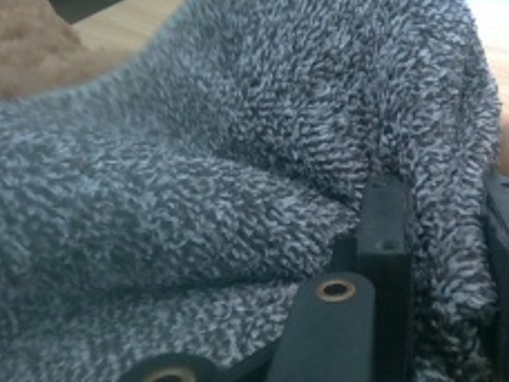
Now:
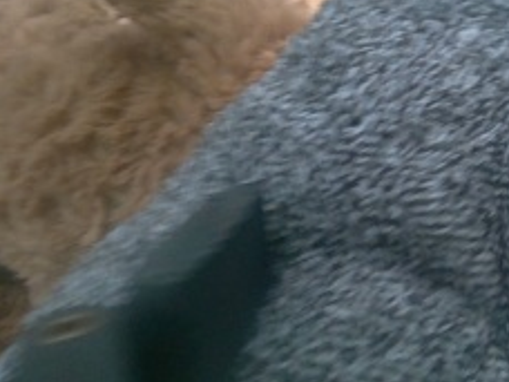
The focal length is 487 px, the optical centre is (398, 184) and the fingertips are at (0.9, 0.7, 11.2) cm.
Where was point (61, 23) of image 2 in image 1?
[32, 48]
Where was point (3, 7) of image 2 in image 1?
out of view
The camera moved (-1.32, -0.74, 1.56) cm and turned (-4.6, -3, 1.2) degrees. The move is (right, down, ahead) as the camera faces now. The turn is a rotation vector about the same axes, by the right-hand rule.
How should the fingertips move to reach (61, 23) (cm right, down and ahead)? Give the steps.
Match in image 1: (32, 48)
Lens distortion: small
Corrected for the turn = (32, 48) rotated by (4.6, 3, -1.2) degrees = (59, 18)
Disparity in y = 18 - 23 = -5 px, too small to triangulate
Estimated depth ~ 18.0 cm
Right of the camera ~ -12.6 cm
Down from the camera ~ -6.0 cm
From the fingertips = (right, down, depth) - fingertips = (-12.6, -6.0, 18.0) - (0.9, 0.7, 11.2) = (-13.5, -6.7, 6.8) cm
Is that point where the fingertips would close? no
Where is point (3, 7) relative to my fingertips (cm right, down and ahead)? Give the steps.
Match in image 1: out of view, so can't triangulate
Estimated depth ~ 18.9 cm
Right of the camera ~ -15.5 cm
Down from the camera ~ -6.9 cm
From the fingertips = (right, down, depth) - fingertips = (-15.5, -6.9, 18.9) - (0.9, 0.7, 11.2) = (-16.4, -7.6, 7.7) cm
Is that point where the fingertips would close? no
